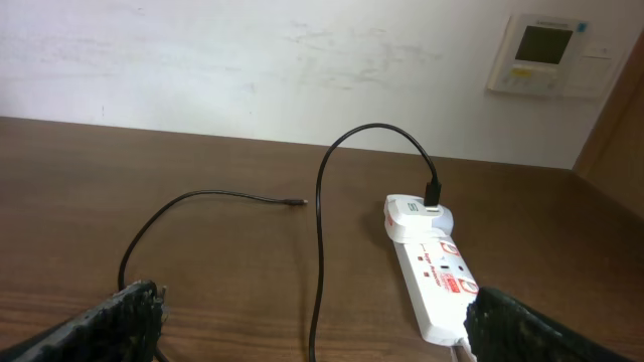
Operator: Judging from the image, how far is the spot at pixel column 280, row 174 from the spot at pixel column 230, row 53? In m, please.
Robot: I'd say 0.223 m.
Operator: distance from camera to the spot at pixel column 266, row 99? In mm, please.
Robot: I'd say 584 mm.
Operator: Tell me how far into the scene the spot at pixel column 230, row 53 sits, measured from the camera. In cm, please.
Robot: Looks like 54.5 cm.
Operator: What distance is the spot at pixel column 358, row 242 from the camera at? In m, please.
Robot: Approximately 0.389 m.
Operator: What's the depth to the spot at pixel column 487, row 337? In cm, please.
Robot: Somewhere near 8.7 cm.
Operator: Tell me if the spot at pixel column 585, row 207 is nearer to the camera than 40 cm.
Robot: Nope.
